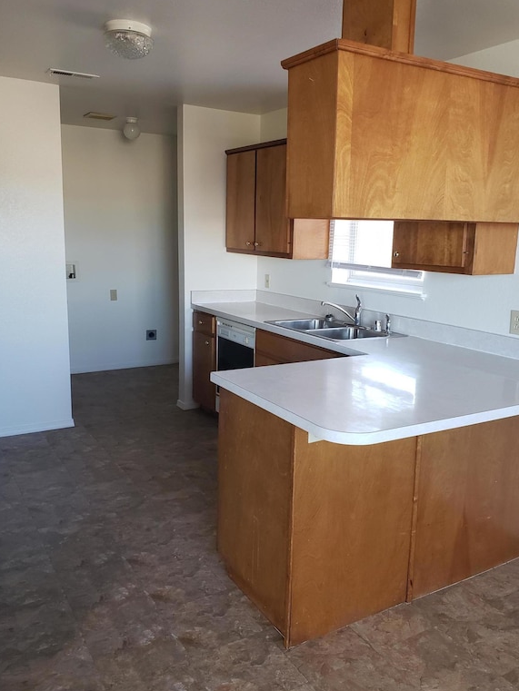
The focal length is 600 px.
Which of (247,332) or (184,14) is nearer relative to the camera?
(184,14)

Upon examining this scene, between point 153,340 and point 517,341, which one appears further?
point 153,340

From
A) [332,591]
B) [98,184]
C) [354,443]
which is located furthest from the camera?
[98,184]

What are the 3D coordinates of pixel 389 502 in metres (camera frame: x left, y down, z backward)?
(-0.50, 0.60, -2.29)

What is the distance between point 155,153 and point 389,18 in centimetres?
451

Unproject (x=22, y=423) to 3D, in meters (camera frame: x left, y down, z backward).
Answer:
(1.73, 0.57, -4.39)

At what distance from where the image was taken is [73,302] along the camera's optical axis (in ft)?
20.0

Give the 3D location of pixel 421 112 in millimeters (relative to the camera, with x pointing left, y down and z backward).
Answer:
(-592, -854, -2154)

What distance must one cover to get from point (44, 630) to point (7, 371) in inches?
93.2

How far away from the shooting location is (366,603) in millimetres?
2335

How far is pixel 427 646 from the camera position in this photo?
2.20m

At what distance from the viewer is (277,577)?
223 cm

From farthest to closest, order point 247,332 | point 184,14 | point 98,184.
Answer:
point 98,184
point 247,332
point 184,14

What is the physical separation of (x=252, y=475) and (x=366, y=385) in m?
0.58

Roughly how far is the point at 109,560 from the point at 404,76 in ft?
7.82

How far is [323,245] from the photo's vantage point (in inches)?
170

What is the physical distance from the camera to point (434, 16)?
8.49 feet

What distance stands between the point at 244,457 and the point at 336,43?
155 centimetres

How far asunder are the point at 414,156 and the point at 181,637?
1984 millimetres

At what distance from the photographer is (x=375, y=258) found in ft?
13.0

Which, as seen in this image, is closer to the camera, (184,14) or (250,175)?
(184,14)

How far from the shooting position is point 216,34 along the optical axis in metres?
2.92

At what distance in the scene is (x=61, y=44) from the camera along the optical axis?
3.15 m
